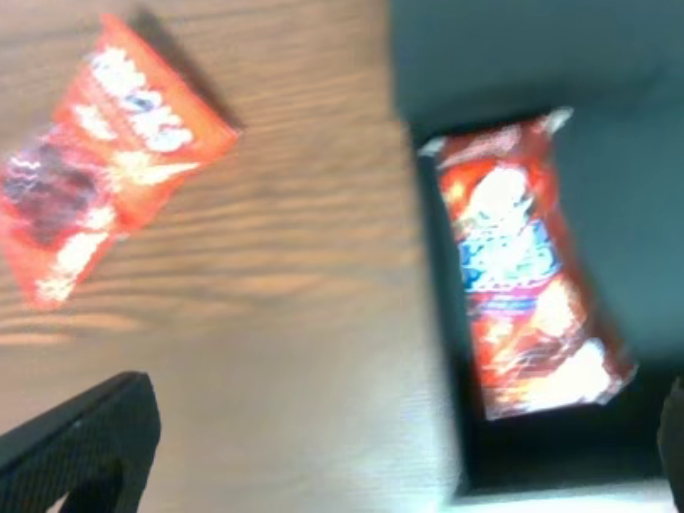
What distance along the pointing axis separates the jaws from the packet at (x=553, y=363) in centimetres? Format: JSON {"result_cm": 13.0}
You're trying to reach the packet at (x=553, y=363). Move left or right? Format: JSON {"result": "right"}
